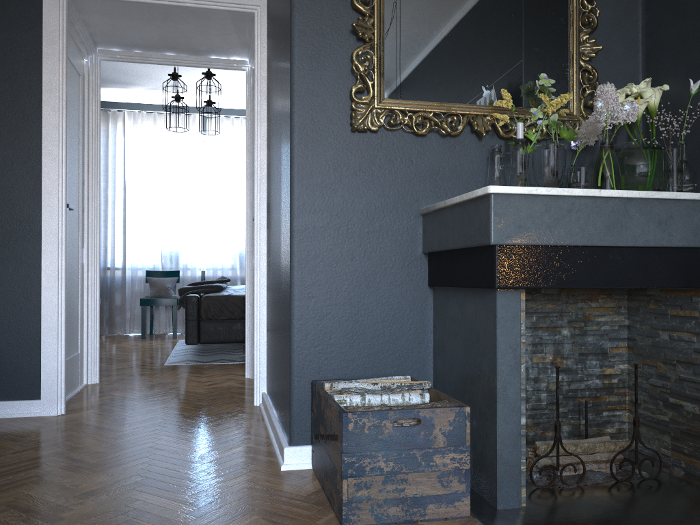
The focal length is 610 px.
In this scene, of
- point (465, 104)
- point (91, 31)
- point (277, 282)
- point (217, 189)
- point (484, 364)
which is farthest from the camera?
point (217, 189)

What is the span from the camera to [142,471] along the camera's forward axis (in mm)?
2199

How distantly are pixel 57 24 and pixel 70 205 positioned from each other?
0.93 m

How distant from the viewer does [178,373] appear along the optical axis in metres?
4.45

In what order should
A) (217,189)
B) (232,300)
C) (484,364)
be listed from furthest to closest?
(217,189), (232,300), (484,364)

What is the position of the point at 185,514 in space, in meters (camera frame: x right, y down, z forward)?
(-0.49, 0.72, 1.80)

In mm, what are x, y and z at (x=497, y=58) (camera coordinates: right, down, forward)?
(587, -852, 2415)

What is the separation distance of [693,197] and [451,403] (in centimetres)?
100

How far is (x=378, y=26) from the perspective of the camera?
230 cm

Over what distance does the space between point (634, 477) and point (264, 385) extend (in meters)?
1.90

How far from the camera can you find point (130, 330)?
748 centimetres

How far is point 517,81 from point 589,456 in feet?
4.77

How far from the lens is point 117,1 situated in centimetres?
321

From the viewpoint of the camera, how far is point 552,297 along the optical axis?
2.43m

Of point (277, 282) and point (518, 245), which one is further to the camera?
point (277, 282)

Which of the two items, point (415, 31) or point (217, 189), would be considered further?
point (217, 189)

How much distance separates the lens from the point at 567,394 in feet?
8.01

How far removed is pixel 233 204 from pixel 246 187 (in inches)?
141

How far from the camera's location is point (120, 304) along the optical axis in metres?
7.50

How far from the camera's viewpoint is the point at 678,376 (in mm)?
2226

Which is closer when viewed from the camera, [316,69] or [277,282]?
[316,69]

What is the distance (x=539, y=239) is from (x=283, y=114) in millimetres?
1225

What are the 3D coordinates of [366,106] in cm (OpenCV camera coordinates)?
(6, -63, 229)
